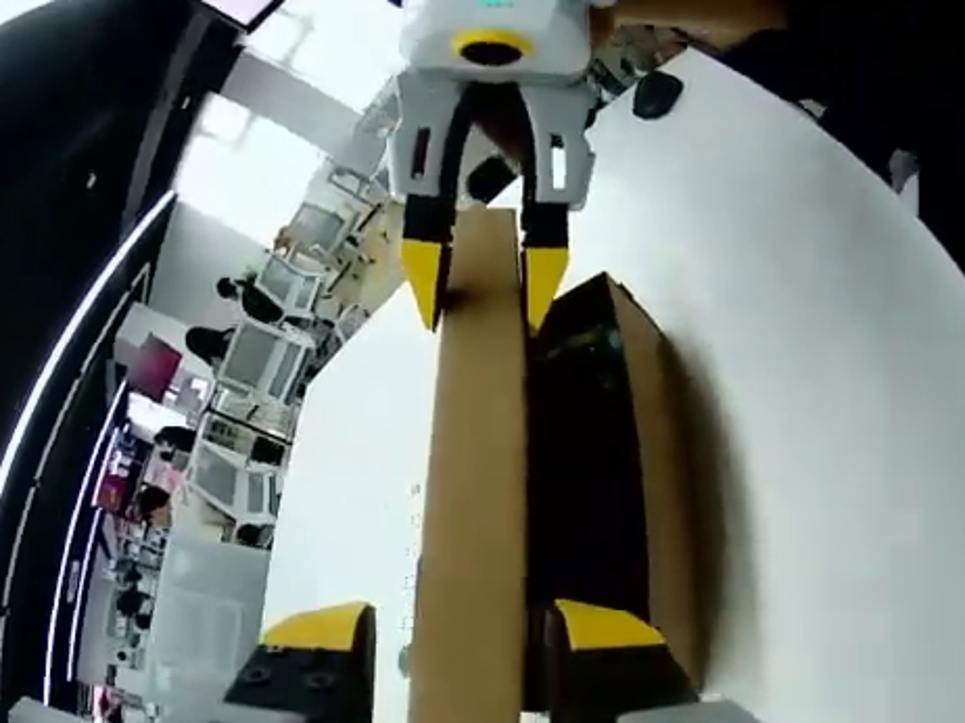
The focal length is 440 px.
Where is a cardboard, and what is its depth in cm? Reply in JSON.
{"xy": [468, 638], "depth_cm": 15.0}
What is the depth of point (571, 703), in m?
0.07
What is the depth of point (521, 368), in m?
0.20
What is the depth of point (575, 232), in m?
0.49
